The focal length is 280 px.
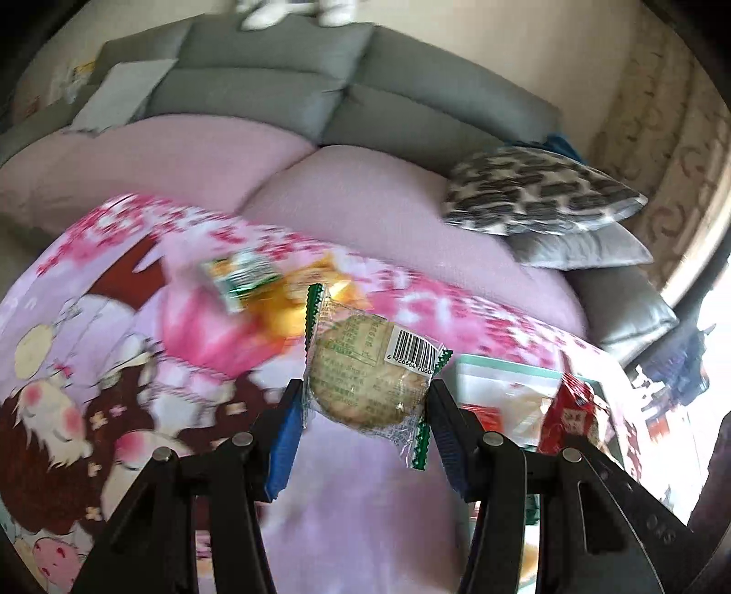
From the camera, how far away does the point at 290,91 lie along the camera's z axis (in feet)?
2.181

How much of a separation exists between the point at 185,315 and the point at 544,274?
62.2 centimetres

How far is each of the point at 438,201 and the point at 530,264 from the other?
0.230 m

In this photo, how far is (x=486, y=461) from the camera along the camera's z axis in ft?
0.224

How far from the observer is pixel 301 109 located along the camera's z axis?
2.289 feet

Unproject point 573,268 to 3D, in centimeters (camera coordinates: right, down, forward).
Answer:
(52.1, -11.5, 55.1)

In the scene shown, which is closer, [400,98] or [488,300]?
[488,300]

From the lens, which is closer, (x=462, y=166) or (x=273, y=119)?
(x=462, y=166)

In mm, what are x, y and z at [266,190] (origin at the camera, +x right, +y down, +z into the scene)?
(-173, -220, 441)

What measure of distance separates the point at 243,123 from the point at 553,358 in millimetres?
957

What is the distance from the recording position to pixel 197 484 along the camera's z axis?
5.9 centimetres

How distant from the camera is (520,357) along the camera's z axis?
0.324 m

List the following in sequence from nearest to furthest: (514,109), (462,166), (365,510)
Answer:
(365,510), (462,166), (514,109)

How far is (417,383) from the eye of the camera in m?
0.109

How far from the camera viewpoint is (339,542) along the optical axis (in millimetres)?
145

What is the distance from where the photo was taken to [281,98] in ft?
2.199

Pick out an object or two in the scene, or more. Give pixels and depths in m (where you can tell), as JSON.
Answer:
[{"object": "yellow packet", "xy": [293, 302], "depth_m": 0.221}, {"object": "grey sofa", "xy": [274, 92], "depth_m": 0.657}, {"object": "green-and-white packet", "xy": [238, 279], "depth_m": 0.232}, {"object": "clear-wrapped round pastry", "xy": [368, 373]}, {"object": "patterned cushion", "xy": [535, 192], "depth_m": 0.418}, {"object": "cartoon-print blanket", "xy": [114, 366]}]
